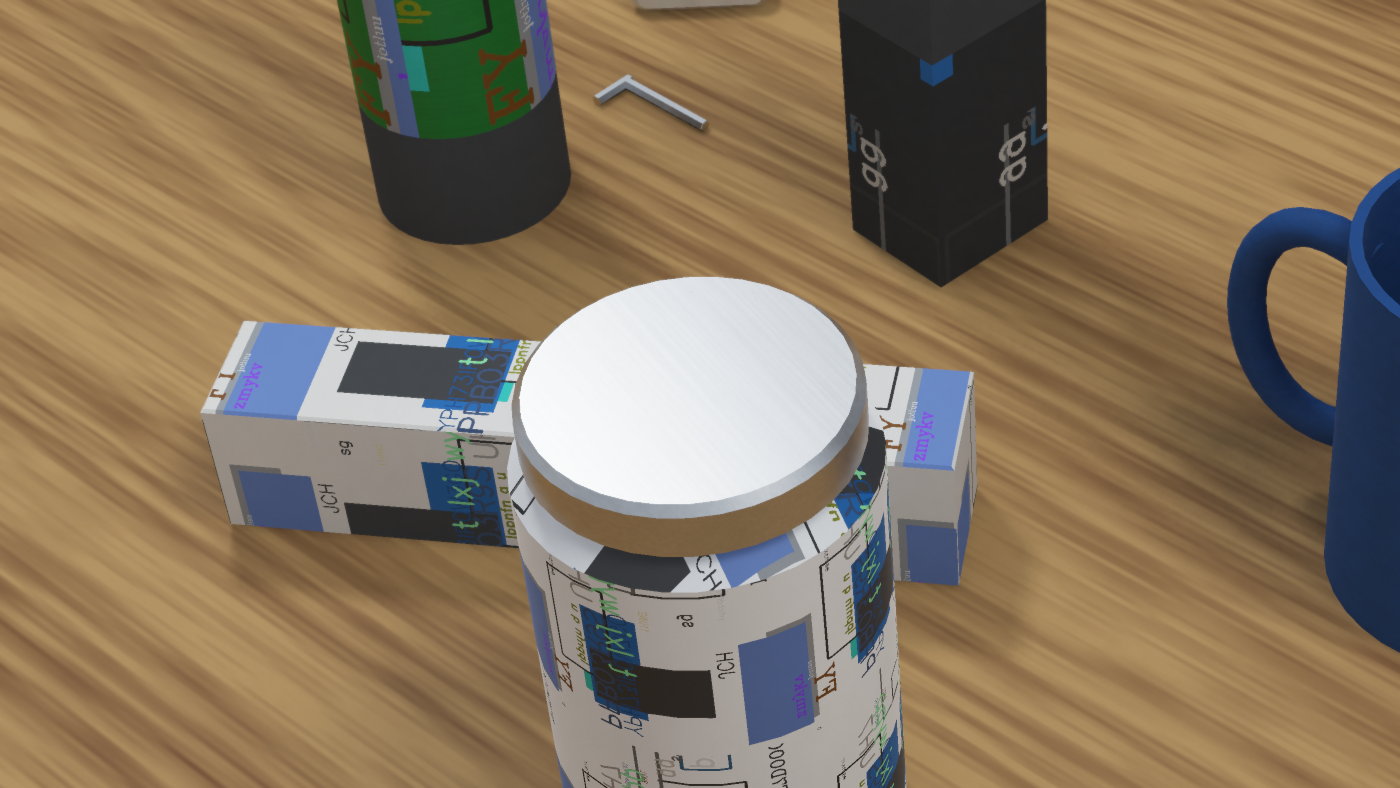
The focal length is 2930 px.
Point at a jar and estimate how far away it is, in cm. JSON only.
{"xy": [708, 543], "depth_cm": 59.0}
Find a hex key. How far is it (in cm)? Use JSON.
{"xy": [652, 99], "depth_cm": 92.1}
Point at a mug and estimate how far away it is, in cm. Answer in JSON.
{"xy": [1360, 389], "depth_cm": 69.1}
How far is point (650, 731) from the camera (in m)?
0.627
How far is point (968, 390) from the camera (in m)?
0.749
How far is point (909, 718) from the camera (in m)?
0.725
